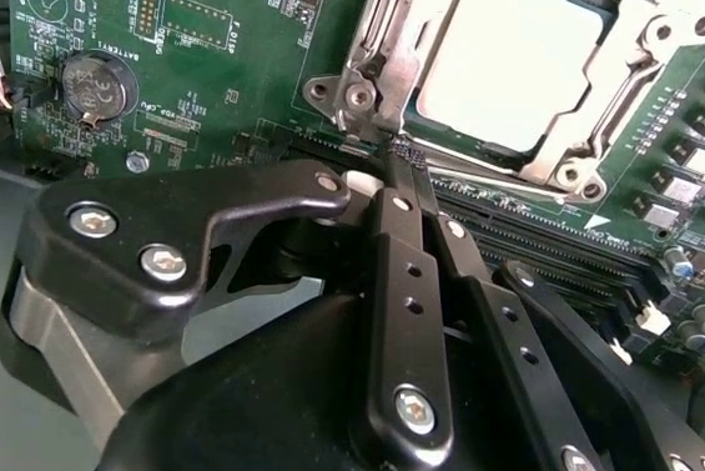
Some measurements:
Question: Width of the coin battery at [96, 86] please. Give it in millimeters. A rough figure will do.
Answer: 24 mm

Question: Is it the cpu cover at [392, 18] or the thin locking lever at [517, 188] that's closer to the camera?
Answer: The cpu cover

